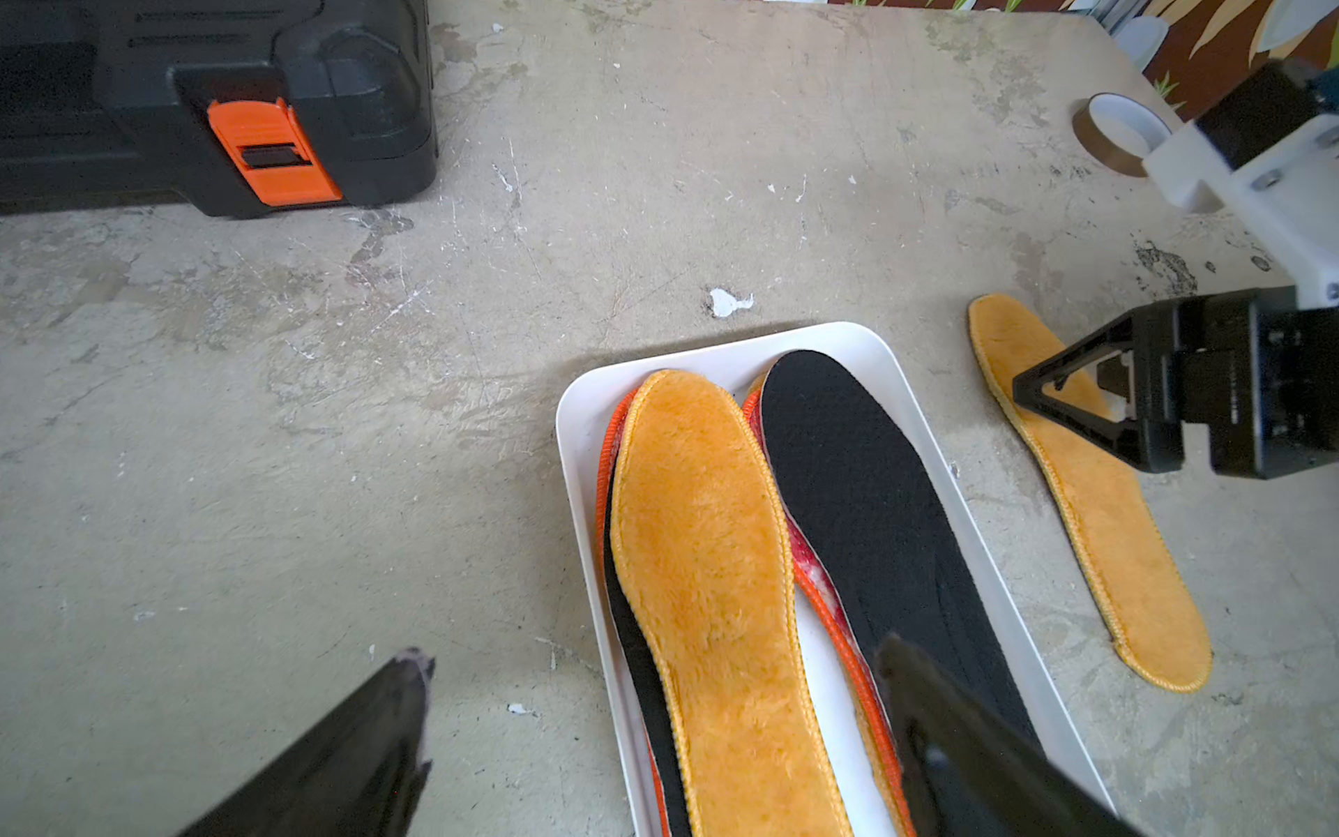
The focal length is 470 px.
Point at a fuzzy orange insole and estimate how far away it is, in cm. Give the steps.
Pixel: (699, 542)
Opposite edges: (641, 628), (793, 596)
Span in pixels = √((793 − 641)² + (628 − 596)²) = 155 px
Physical span ≈ 6.7 cm
Distance from the camera = focal length × physical span / span in pixels = 470 × 6.7 / 155 = 20.3 cm
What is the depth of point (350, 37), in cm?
22.5
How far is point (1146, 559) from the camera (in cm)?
27.5
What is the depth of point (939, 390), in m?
0.306
